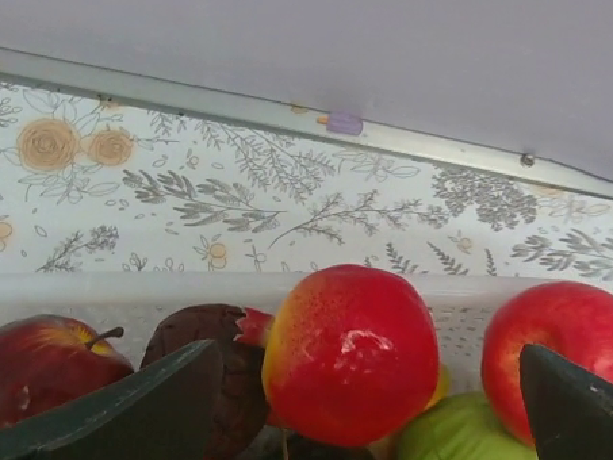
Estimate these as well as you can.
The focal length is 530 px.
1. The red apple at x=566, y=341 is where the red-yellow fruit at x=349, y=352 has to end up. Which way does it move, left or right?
right
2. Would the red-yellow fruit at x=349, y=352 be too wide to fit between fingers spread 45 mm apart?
Yes.
